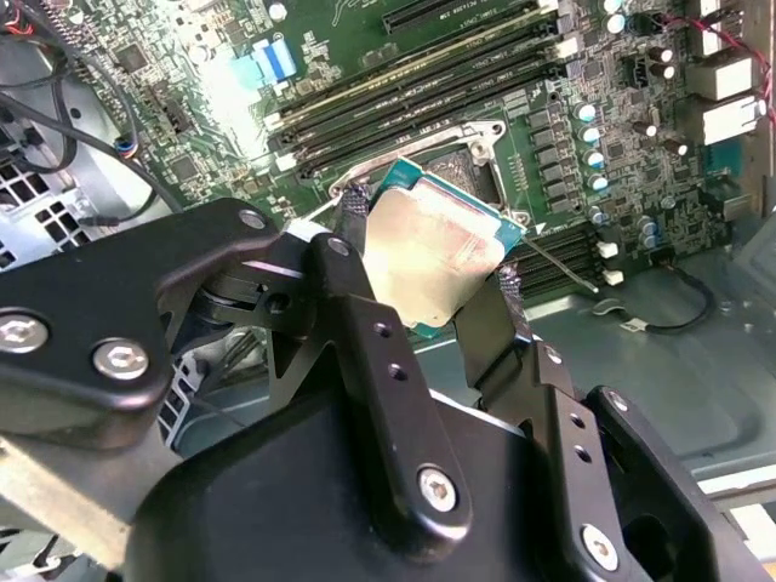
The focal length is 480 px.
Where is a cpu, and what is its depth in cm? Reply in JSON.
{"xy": [437, 262], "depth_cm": 14.7}
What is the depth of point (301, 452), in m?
0.065
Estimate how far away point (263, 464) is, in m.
0.061
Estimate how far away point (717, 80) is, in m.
0.218
